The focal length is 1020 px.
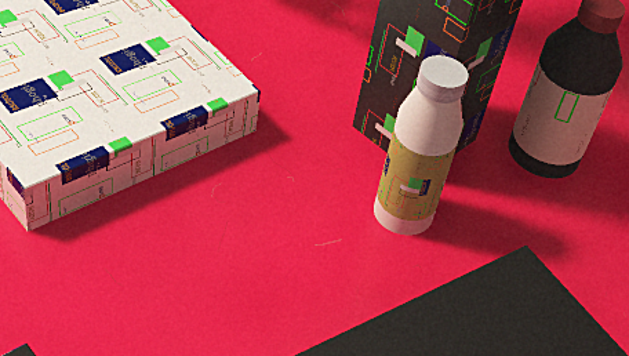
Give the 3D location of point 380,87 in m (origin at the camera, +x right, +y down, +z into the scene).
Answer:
(0.047, -0.064, 0.721)

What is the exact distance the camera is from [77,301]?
2.056ft

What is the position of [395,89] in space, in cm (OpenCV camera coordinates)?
(5.7, -6.2, 71.0)

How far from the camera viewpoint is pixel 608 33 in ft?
2.223

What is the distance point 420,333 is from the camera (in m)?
0.607

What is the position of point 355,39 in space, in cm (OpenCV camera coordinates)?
(3.4, -11.4, 83.9)

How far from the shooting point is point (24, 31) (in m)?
0.727

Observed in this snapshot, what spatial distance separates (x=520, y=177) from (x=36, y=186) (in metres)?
0.342

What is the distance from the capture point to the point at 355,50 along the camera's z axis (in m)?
0.829

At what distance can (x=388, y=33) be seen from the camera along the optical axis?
69.0 centimetres

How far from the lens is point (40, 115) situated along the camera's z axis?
673mm

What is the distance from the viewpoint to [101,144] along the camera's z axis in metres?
0.663

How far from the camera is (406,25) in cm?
67.4
